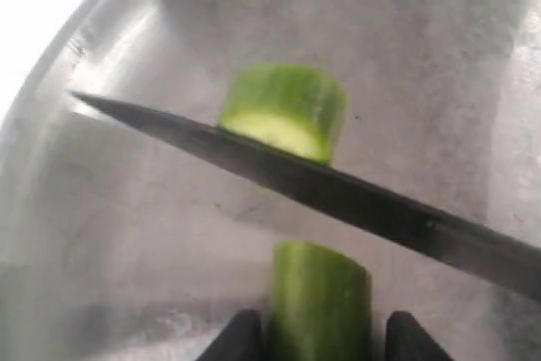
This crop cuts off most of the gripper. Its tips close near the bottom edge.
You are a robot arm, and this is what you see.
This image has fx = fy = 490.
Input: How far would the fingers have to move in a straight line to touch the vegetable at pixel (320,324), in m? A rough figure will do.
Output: 0.02
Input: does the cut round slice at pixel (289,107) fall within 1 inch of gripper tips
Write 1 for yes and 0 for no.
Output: 0
